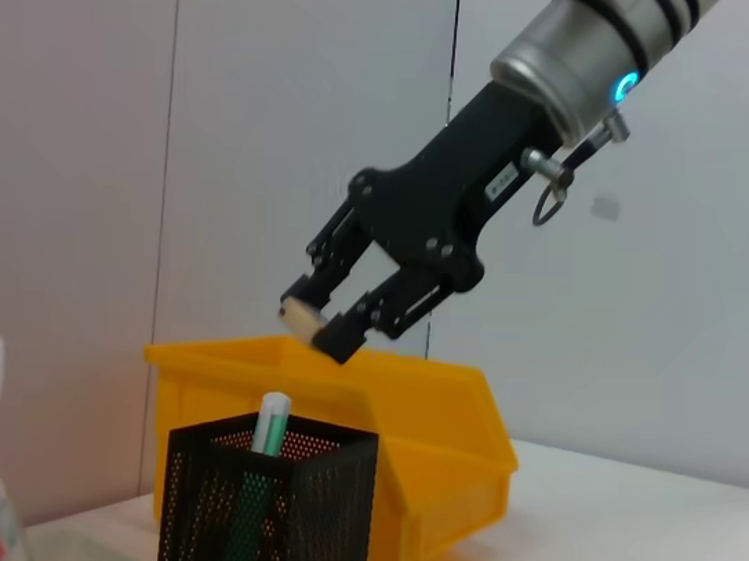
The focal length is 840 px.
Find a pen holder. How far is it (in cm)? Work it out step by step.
Position in the image: (262, 525)
Opposite edges: (165, 500), (371, 520)
Span in pixels = sqrt((371 - 165)**2 + (520 - 500)**2) = 207 px
True span ~ 9.6 cm
Depth = focal length * true span / span in pixels = 840 * 9.6 / 207 = 39.0 cm
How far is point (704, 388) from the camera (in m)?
0.850
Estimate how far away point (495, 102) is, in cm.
37.9
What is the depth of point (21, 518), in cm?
56.3
